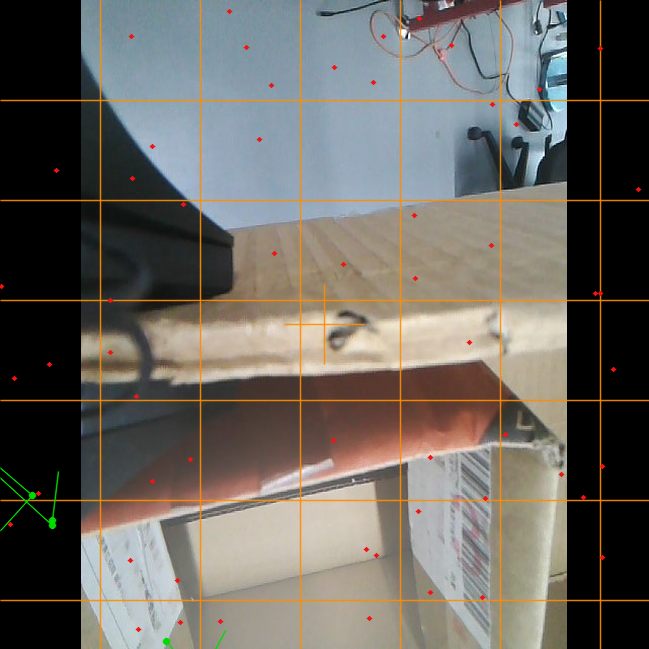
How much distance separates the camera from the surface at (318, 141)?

120.5 centimetres

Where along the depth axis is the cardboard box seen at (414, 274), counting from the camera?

11.8 centimetres

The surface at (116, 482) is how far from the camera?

7.1 centimetres

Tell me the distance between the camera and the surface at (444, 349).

9.3 centimetres

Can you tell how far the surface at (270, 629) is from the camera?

30.2 centimetres

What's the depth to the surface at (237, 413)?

15.8 centimetres

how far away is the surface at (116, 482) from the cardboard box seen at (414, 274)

7.5 centimetres

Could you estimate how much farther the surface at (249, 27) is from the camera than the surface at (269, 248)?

93.7 centimetres

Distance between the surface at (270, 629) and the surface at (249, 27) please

114.5 centimetres

